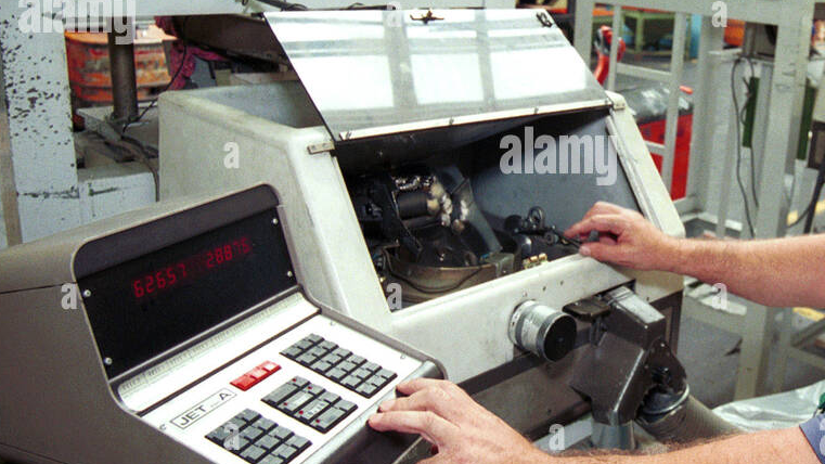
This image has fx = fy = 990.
Tell me the distance from the viewpoint to the electrical cable at (739, 145). Use feet.
8.4
